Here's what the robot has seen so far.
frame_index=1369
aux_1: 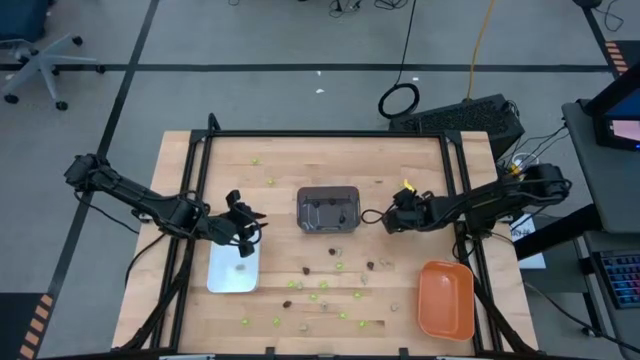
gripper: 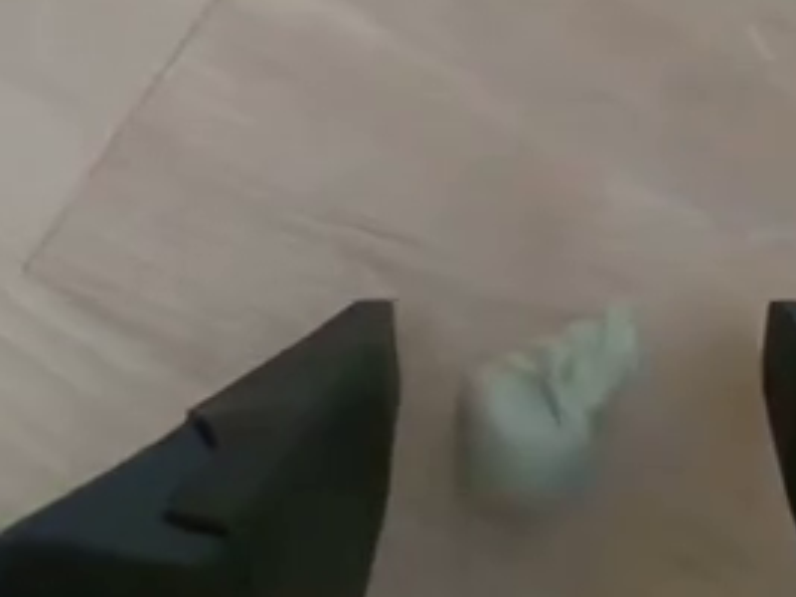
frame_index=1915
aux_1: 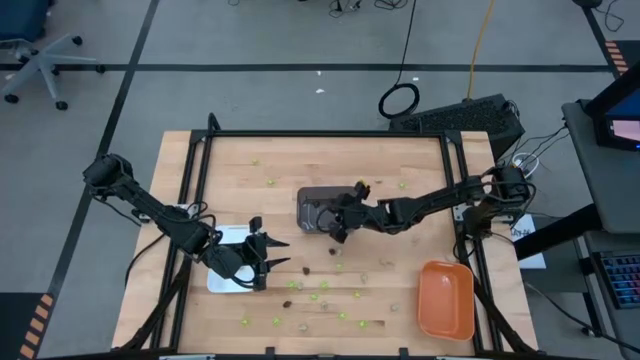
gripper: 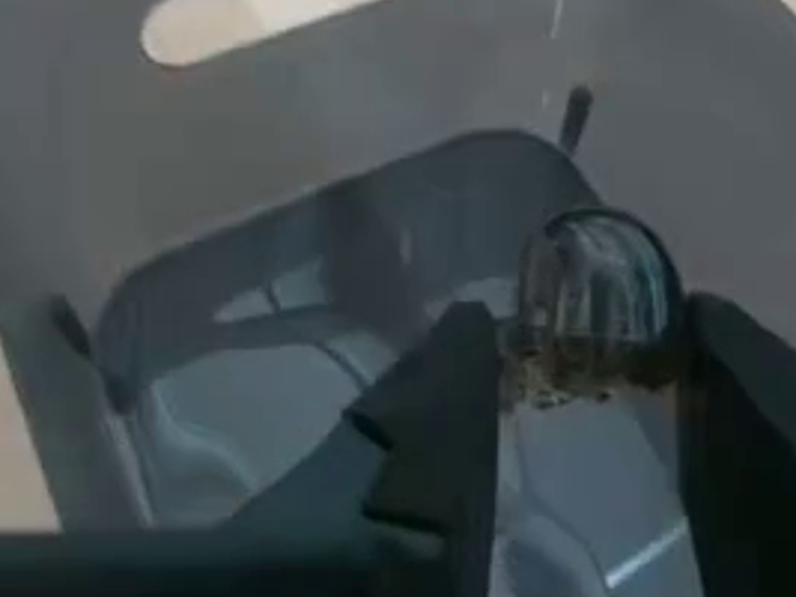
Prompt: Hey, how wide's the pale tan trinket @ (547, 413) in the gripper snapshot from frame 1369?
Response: 0.02m

